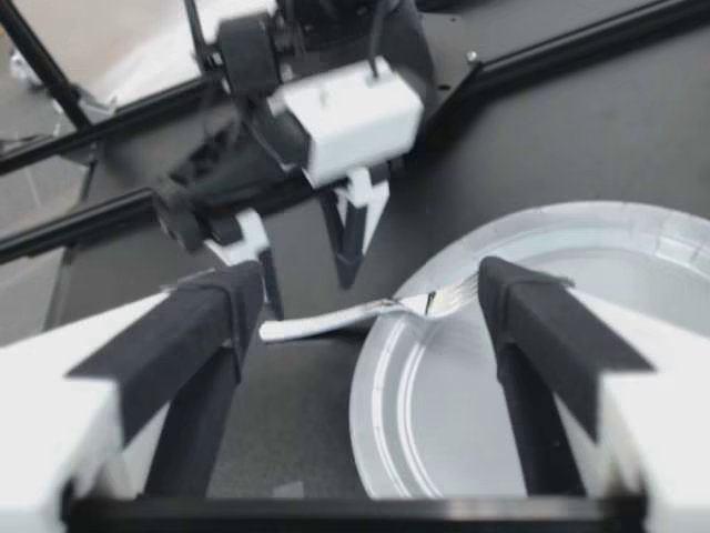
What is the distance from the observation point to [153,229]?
651mm

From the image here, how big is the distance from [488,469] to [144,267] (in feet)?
1.19

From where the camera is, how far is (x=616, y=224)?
18.10 inches

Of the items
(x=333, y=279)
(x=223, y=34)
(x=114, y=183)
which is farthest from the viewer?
(x=114, y=183)

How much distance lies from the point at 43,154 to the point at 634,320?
0.84 meters

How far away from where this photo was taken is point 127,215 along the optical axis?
67.4cm

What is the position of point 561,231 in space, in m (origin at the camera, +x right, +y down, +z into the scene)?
(0.141, -0.030, 0.473)

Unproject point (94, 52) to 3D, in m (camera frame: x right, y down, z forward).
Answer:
(-0.289, -0.251, 0.793)

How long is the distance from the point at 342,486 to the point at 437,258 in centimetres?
16.8

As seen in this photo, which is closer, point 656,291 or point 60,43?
point 656,291

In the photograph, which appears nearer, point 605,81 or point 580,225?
point 580,225

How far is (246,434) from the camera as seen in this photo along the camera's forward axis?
460 millimetres

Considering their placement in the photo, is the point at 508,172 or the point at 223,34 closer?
the point at 223,34

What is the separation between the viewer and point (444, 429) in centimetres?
41.2

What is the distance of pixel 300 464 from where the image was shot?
0.43m

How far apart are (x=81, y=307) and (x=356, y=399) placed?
11.77 inches

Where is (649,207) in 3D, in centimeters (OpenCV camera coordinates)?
(19.2, -4.5, 45.6)

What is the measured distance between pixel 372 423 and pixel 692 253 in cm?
22.0

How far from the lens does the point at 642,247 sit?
1.460ft

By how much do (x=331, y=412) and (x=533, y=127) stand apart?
0.938ft

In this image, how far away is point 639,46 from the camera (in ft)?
1.94

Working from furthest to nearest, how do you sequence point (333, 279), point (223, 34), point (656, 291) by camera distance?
point (333, 279) → point (656, 291) → point (223, 34)

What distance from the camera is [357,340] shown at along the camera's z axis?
0.48 metres
